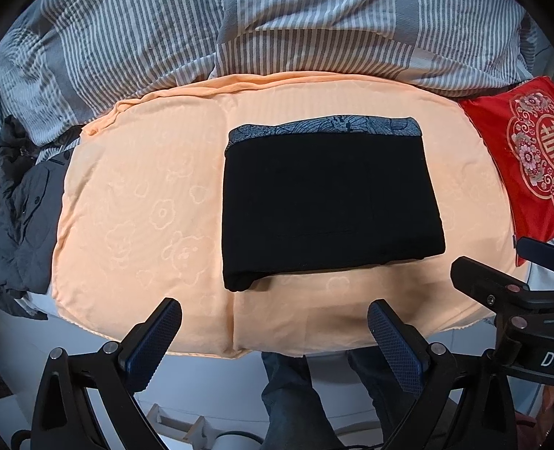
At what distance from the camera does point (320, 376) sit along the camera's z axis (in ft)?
2.35

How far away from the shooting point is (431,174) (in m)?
0.33

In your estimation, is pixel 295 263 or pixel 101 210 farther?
pixel 101 210

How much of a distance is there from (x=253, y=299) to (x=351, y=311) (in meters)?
0.14

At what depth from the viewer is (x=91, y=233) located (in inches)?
12.88

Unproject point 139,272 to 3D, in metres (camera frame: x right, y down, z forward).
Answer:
(-0.222, 0.074, 0.312)

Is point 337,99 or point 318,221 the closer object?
point 318,221

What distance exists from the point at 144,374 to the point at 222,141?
1.255 feet

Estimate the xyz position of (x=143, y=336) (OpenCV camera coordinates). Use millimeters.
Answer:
(-56, 46, 74)

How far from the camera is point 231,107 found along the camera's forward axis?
0.41 m

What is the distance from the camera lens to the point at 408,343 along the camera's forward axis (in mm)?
70

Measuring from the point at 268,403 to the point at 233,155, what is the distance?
1.572 ft

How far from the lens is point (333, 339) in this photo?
0.30 meters

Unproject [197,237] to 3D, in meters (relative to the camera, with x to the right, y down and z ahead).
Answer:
(-0.120, 0.018, 0.330)

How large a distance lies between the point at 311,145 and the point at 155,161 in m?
0.28

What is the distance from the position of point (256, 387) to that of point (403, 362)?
0.86 m

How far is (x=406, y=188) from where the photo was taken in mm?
248

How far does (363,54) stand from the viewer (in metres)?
0.33

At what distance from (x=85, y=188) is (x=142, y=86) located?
0.25 meters

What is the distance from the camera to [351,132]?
265 millimetres

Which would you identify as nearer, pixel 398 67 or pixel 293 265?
pixel 293 265
